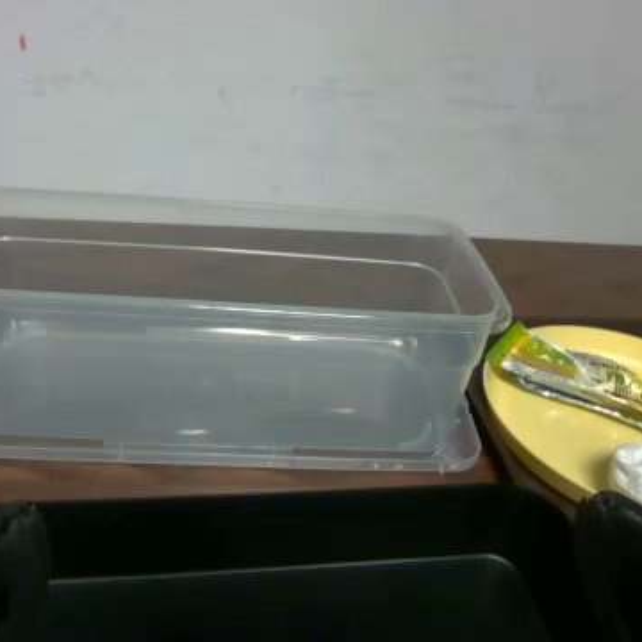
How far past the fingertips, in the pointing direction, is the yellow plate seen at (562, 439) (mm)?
219 mm
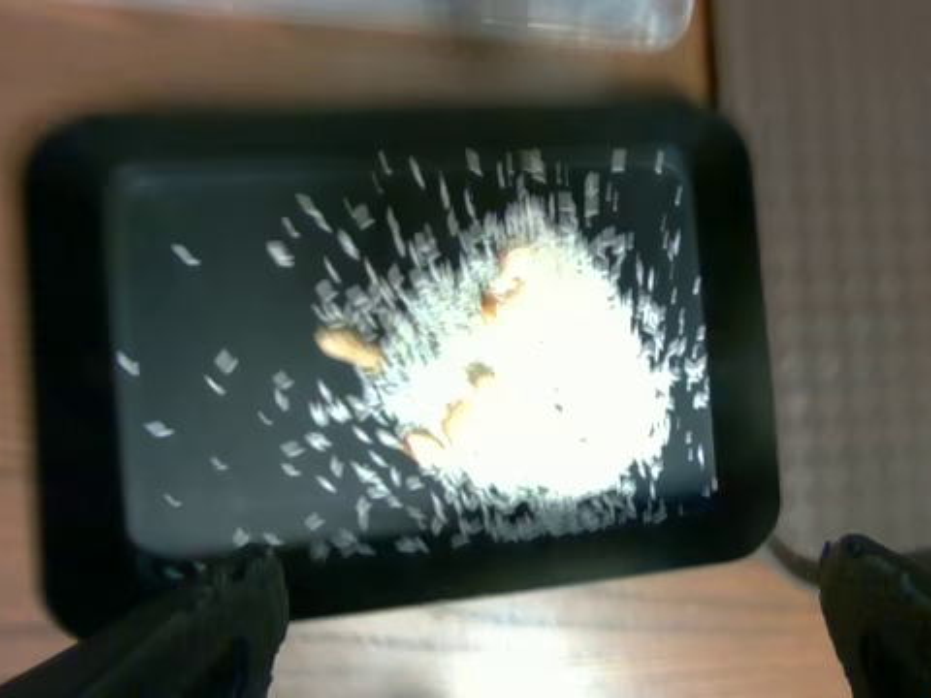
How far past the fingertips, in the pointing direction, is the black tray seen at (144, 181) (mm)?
187 mm
